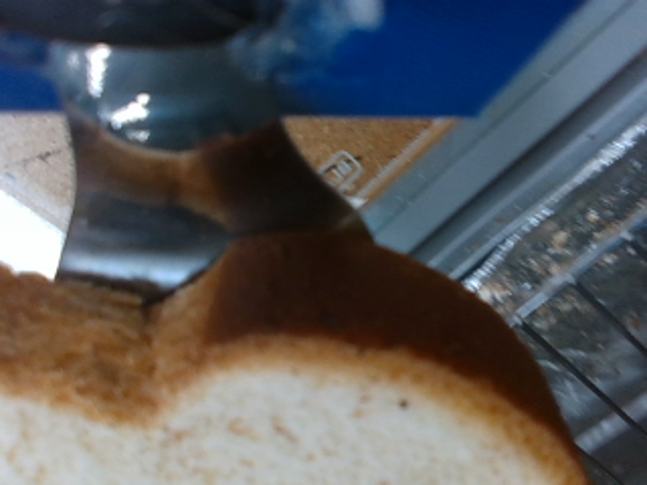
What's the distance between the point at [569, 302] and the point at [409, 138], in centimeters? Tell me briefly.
Best guess: 10.0 cm.
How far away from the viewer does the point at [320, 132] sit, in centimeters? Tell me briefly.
It's about 28.4 cm away.
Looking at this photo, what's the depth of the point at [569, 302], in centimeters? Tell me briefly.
Its depth is about 24.7 cm.
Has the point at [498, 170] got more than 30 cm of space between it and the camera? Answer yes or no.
no
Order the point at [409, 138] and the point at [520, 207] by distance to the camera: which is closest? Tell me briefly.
Closer: the point at [520, 207]
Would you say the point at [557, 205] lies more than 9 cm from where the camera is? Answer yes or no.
yes
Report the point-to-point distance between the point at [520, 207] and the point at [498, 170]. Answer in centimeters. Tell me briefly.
Just about 1.6 cm.
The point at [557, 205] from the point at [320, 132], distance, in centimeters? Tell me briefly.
approx 11.7 cm
